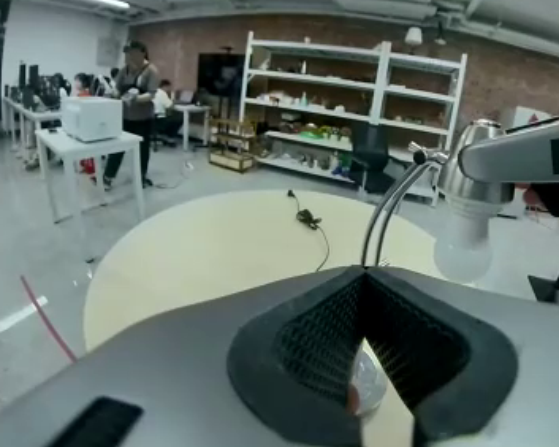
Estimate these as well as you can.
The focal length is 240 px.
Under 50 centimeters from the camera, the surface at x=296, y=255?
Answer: No
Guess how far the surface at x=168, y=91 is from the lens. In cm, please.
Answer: Approximately 439 centimeters
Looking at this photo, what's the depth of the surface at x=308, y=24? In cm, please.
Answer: Approximately 284 centimeters
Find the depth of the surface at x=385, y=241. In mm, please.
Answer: Approximately 751 millimeters
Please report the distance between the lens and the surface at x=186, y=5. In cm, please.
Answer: Approximately 355 centimeters
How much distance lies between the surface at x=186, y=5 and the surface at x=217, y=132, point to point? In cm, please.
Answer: Approximately 276 centimeters
